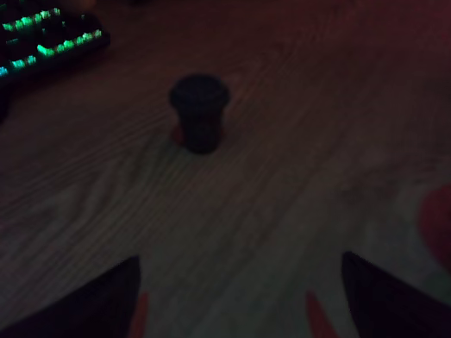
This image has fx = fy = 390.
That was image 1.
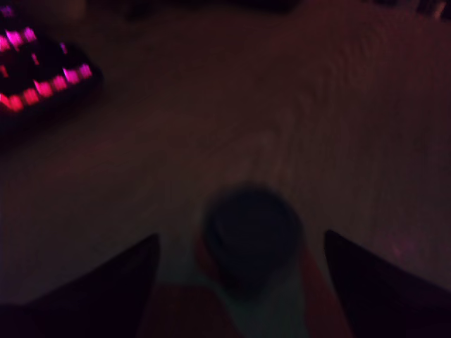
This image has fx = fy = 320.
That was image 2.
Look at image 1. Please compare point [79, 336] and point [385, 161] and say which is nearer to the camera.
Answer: Point [79, 336].
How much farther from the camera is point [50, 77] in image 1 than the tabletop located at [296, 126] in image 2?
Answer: 11.0 centimeters.
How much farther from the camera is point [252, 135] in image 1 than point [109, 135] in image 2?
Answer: 5.6 centimeters.
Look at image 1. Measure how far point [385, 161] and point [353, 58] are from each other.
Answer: ~14.9 centimeters.
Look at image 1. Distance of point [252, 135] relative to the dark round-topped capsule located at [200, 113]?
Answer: ~5.1 centimeters.
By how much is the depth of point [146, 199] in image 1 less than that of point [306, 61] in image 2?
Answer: 8.3 centimeters.
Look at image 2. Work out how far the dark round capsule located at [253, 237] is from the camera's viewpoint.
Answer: ~10.6 centimeters.
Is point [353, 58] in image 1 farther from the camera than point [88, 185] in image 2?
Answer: Yes.
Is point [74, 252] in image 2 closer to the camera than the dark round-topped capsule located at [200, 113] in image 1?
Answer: Yes.
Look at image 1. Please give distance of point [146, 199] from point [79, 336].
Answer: ~12.2 centimeters.
